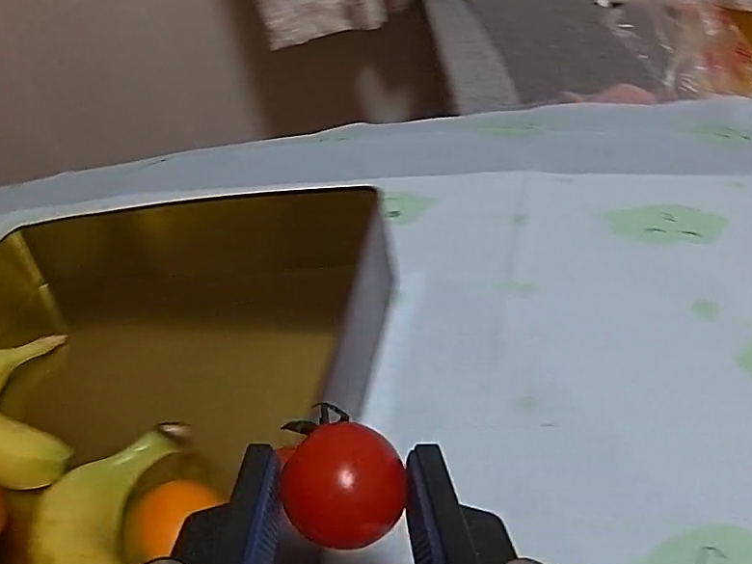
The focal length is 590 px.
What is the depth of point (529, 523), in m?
0.19
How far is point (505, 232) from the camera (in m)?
0.33
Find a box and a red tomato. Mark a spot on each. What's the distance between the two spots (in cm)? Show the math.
Box: at (222, 314), depth ~ 33.0 cm
Red tomato: at (345, 480), depth ~ 11.1 cm
Gap across the image ~ 7.3 cm
Depth gap = 33.0 - 11.1 = 21.9 cm
Straight-line distance = sqrt(gap across the image**2 + depth gap**2) = sqrt(7.3**2 + 21.9**2) = 23.1 cm
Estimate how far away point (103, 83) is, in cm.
130.2
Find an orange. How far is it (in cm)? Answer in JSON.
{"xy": [152, 523], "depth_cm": 18.6}
